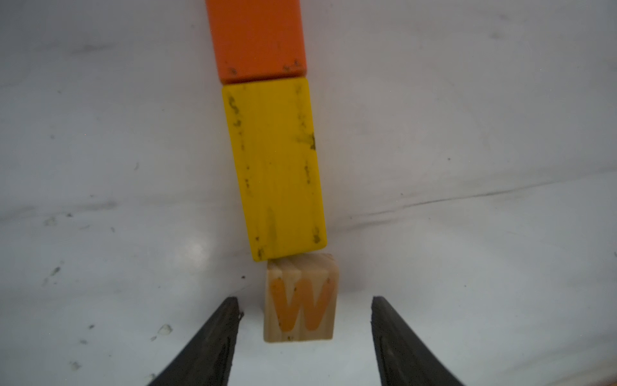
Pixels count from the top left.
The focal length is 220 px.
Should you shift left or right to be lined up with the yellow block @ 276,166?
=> left
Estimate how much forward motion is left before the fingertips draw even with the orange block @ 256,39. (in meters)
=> 0.016
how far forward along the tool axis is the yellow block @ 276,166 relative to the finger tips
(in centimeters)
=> 0.6
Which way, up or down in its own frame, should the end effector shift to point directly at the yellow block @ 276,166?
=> up
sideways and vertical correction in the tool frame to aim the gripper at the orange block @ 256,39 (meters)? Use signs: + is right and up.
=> [-0.015, 0.096]
